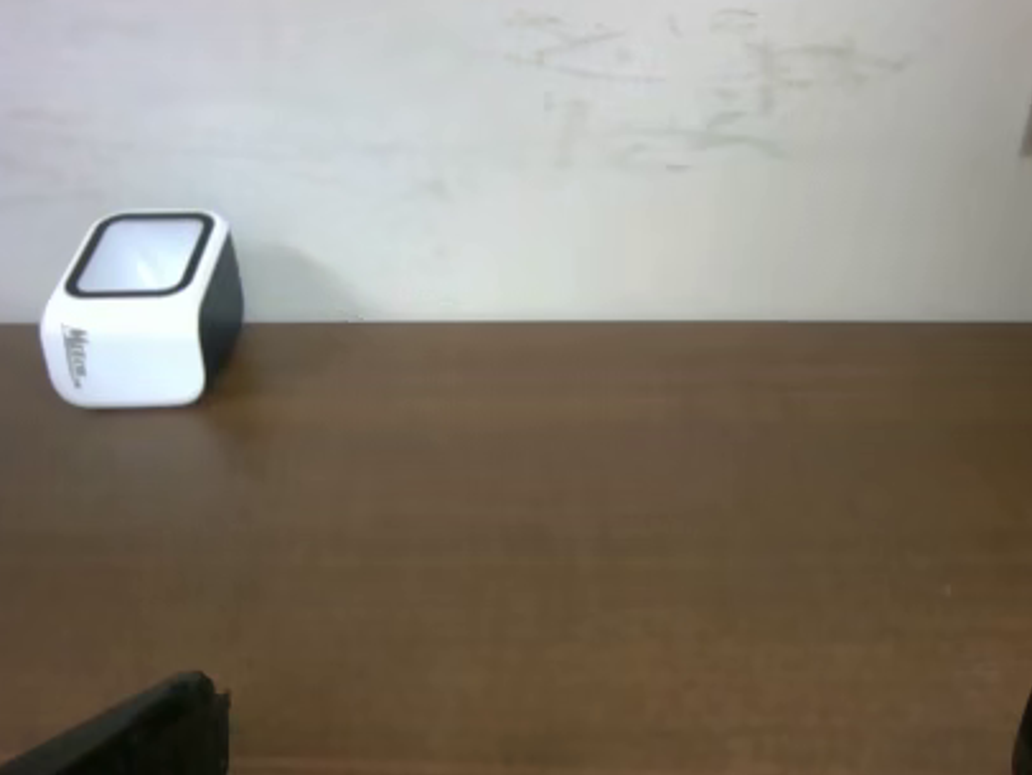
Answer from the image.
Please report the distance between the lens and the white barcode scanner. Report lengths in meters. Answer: It's about 0.481 meters away.
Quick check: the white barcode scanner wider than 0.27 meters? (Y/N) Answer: N
